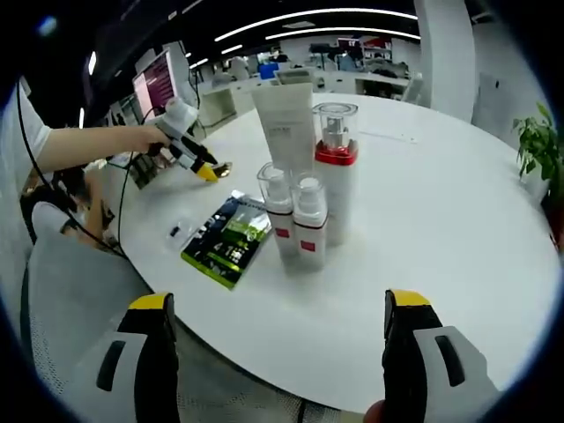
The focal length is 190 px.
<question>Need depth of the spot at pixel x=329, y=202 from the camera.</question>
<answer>19.0 centimeters</answer>
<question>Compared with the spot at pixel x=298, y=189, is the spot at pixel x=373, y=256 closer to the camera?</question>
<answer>nope</answer>
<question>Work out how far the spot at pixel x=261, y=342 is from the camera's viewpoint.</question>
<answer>16.6 centimeters</answer>
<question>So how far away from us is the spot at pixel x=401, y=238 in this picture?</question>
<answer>22.0 centimeters</answer>
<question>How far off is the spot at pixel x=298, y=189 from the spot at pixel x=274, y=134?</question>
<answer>7.2 centimeters</answer>
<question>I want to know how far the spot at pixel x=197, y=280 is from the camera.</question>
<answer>23.4 centimeters</answer>
